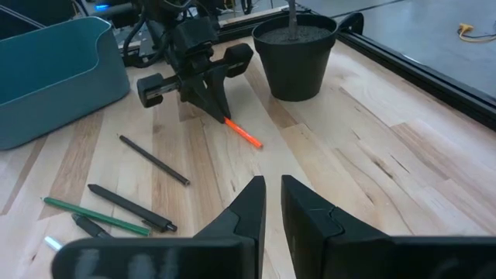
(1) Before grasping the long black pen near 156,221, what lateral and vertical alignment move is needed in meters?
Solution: 0.106 m to the left, 0.112 m down.
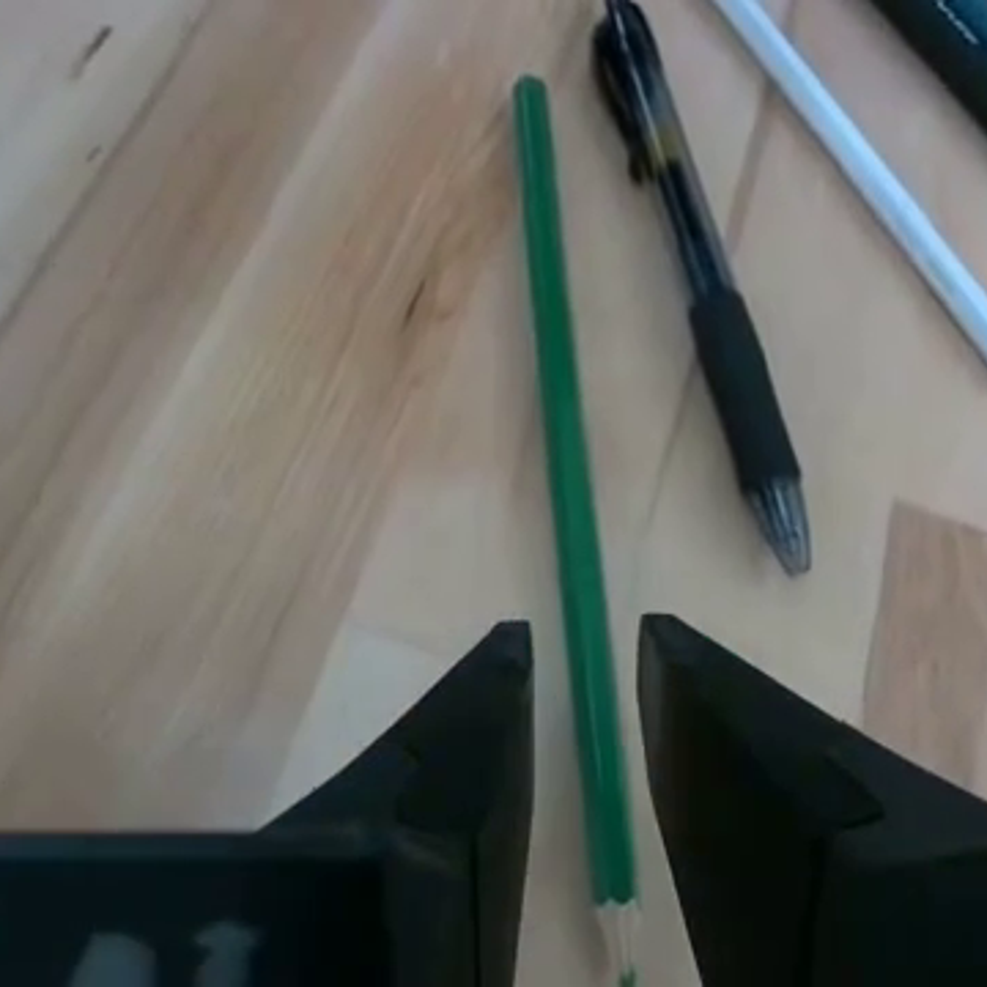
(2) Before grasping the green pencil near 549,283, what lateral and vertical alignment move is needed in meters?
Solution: 0.001 m to the left, 0.036 m up.
